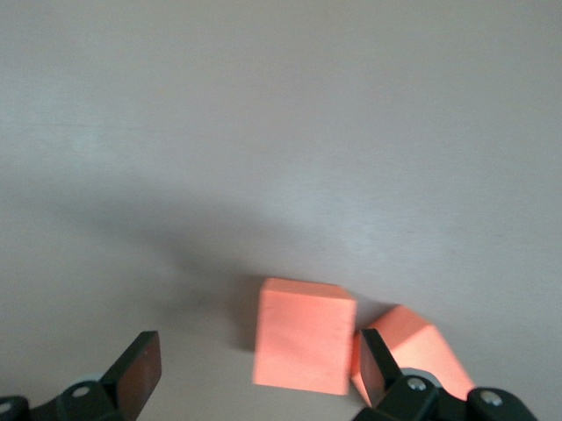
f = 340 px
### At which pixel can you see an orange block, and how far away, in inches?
(303, 334), 8.7 inches

